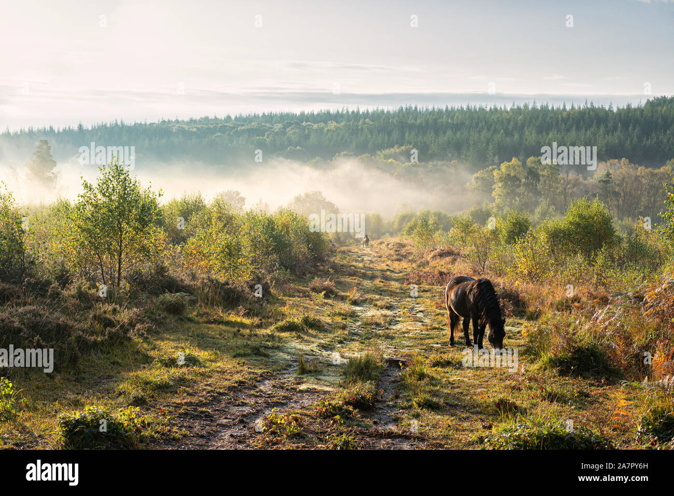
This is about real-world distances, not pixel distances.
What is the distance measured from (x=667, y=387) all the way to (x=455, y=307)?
6.02 metres

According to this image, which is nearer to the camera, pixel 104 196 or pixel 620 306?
pixel 620 306

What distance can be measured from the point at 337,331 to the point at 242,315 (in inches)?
171

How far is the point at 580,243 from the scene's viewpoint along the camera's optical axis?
29.3m

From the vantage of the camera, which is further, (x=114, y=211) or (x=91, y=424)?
(x=114, y=211)

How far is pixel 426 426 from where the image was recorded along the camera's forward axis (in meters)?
7.76

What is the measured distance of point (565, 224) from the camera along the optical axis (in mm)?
29766

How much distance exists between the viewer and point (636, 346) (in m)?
10.0

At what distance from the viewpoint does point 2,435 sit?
21.9ft

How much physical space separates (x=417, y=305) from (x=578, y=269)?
8955 millimetres

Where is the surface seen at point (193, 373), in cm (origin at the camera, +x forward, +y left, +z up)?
(1047, 384, -337)

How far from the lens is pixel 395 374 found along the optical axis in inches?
442

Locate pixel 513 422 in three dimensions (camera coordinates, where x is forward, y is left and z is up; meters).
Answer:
(6.99, -3.15, -3.12)

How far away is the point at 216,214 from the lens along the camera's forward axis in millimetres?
31969

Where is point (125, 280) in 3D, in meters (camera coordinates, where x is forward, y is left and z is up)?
(17.20, 9.30, -1.45)

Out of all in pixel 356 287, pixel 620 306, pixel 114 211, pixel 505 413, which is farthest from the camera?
pixel 356 287

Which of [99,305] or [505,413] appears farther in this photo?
[99,305]

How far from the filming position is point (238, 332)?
14789mm

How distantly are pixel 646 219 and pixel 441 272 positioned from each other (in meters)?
12.0

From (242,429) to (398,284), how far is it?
2116 cm

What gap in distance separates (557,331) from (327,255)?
97.9ft

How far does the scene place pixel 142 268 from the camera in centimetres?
1812
